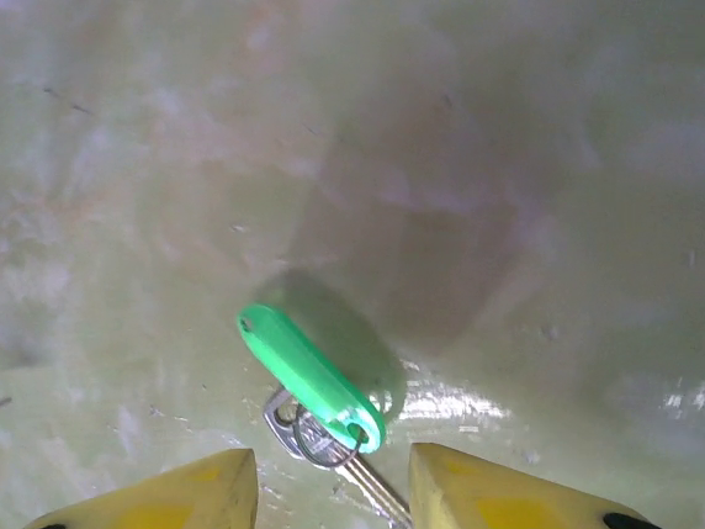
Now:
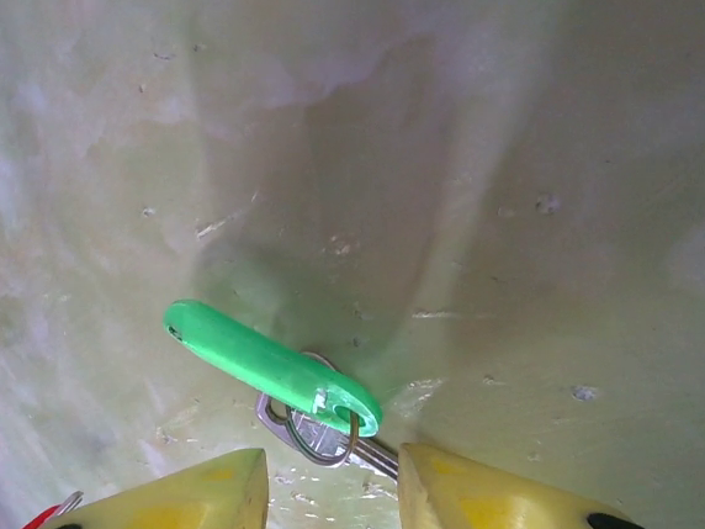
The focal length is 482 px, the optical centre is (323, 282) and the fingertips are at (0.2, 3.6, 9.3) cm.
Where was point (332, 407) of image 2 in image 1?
[346, 423]
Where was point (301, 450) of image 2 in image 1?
[302, 451]
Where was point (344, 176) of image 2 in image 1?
[418, 266]
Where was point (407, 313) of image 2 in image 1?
[425, 371]
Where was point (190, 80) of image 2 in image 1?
[326, 155]
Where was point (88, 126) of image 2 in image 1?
[212, 145]
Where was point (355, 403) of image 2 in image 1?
[369, 424]
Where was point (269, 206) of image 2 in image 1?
[348, 263]
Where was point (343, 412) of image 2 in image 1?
[353, 429]
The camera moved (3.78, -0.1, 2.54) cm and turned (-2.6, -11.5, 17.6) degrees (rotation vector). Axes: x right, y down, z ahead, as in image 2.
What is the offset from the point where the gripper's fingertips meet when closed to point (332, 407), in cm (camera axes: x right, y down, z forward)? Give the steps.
Match in image 1: (346, 423)
Lens distortion: small
Without the rotation = (346, 423) rotated by (2.6, 11.5, -17.6) degrees = (483, 376)
Shift in x = 483 − 332 = 151 px
Pixels from centre = 483 − 323 = 160 px
Depth = (focal length × move right − pixels from centre × move ahead) / shift = (482 × 3.78 − 160 × 2.54) / 151 = (1821.96 − 406.4) / 151 = 1415.56 / 151 = 9.4 cm
Right of the camera = (x − centre x) × depth / focal length = (332 − 323) × 9.4 / 482 = 0.2 cm
Down from the camera = (y − centre y) × depth / focal length = (407 − 282) × 9.4 / 482 = 2.4 cm
Offset = (right, down, depth) − fingertips = (0.2, 2.4, 9.4) − (0.2, 3.6, 9.3) = (0.0, -1.2, 0.1) cm
Between the fingers? maybe
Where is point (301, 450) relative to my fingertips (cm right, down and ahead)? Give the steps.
Match in image 1: (302, 451)
Lens distortion: small
Without the rotation = (302, 451) rotated by (2.6, 11.5, -17.6) degrees = (447, 414)
Shift in x = 447 − 301 = 146 px
Pixels from centre = 447 − 323 = 124 px
Depth = (focal length × move right − pixels from centre × move ahead) / shift = (482 × 3.78 − 124 × 2.54) / 146 = (1821.96 − 314.96) / 146 = 1507 / 146 = 10.3 cm
Right of the camera = (x − centre x) × depth / focal length = (301 − 323) × 10.3 / 482 = -0.5 cm
Down from the camera = (y − centre y) × depth / focal length = (450 − 282) × 10.3 / 482 = 3.6 cm
Offset = (right, down, depth) − fingertips = (-0.5, 3.6, 10.3) − (0.2, 3.6, 9.3) = (-0.7, 0.0, 1.0) cm
Between the fingers? maybe
